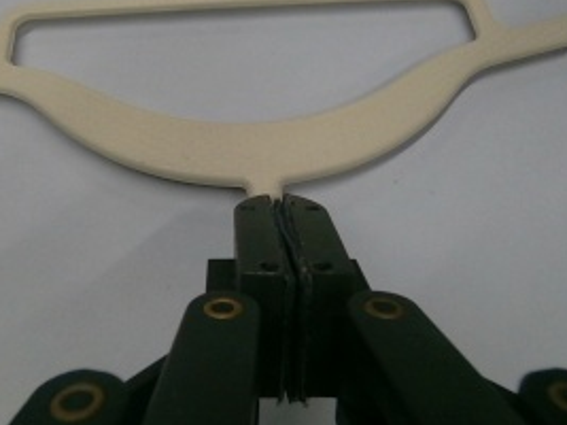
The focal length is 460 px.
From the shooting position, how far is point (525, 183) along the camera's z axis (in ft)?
0.432

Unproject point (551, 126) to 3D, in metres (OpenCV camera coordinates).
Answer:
(0.076, -0.025, 0.140)

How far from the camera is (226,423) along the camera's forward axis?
0.047 metres

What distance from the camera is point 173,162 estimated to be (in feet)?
0.394

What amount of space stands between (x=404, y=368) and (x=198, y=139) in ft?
0.282

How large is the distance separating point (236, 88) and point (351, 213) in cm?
5.0

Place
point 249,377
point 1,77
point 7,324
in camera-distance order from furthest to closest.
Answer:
point 1,77
point 7,324
point 249,377

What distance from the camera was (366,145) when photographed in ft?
0.423

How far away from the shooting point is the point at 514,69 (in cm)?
14.8

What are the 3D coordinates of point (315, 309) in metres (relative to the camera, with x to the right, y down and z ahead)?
(0.005, 0.015, 0.072)

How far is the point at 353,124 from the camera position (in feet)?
0.432

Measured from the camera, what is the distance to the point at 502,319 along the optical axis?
0.115 m

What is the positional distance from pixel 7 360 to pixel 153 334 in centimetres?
3.4

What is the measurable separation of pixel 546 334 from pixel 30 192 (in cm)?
13.2

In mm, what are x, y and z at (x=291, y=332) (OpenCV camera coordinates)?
(1, 19, 75)

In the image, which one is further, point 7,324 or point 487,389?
point 7,324

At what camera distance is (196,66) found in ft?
0.448

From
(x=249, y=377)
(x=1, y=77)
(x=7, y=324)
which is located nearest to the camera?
(x=249, y=377)

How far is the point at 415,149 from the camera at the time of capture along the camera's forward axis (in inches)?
5.21

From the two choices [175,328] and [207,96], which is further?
[207,96]

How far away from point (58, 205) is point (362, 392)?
88mm

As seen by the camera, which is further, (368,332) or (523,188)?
(523,188)

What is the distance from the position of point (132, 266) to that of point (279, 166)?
0.146ft
